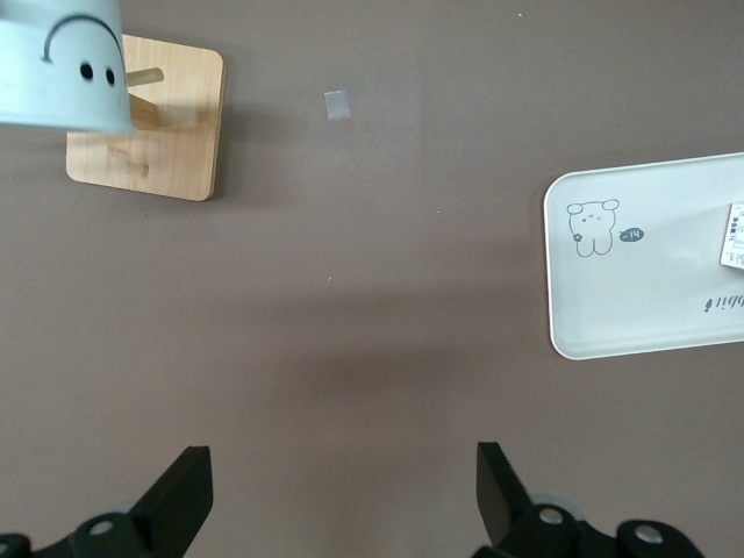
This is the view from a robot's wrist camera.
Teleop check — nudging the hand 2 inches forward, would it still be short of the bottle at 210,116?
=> Not in view.
If the gripper were to line up with the cup at 64,64, would it shift left or right?
=> Left.
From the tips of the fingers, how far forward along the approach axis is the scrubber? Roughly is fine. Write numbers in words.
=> Scrubber not visible.
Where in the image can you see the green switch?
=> No green switch in view.
